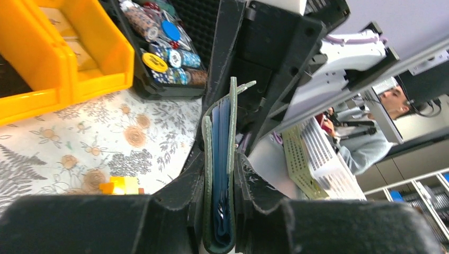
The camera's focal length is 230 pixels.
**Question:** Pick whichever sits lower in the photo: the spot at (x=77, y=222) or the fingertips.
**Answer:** the spot at (x=77, y=222)

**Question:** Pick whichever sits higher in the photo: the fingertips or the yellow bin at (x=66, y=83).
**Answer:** the yellow bin at (x=66, y=83)

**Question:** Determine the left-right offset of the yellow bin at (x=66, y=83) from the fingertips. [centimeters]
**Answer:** left 19.7 cm

